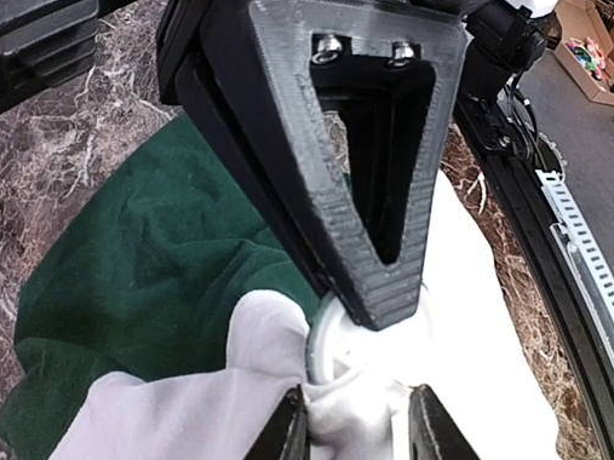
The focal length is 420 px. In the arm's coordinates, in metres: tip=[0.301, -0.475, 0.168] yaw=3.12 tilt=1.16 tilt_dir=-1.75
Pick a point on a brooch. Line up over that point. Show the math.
Brooch: at (327, 345)
Where the gripper would land: (360, 403)
Offset right in the image ≈ -0.012 m
Offset up in the image ≈ 0.011 m
Image right, in the arm's axes = (cos(yaw), sin(yaw)) = (cos(3.12), sin(3.12)) = (-1.000, 0.022)
Image up, in the arm's axes = (-sin(yaw), cos(yaw)) = (-0.022, -1.000)
Move = offset right · image right + offset up · image up = -0.012 · (-1.000, 0.022) + 0.011 · (-0.022, -1.000) = (0.012, -0.011) m
Goal = tip + move = (0.301, -0.475) + (0.012, -0.011) = (0.313, -0.486) m
Length of the move = √(0.012² + (-0.011)²) = 0.016 m
Lined up to begin with (within 0.02 m)? 0.016 < 0.02, so yes
